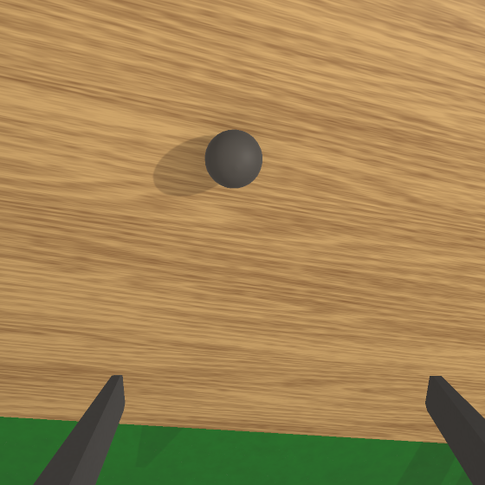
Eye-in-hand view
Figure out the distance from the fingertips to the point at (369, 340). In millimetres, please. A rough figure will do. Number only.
327
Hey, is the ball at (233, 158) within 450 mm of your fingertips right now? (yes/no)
yes
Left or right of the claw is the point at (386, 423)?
right
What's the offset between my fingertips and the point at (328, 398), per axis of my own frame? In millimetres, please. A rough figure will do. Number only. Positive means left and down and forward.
[-86, 224, 280]
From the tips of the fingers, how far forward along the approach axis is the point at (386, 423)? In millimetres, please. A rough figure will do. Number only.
297
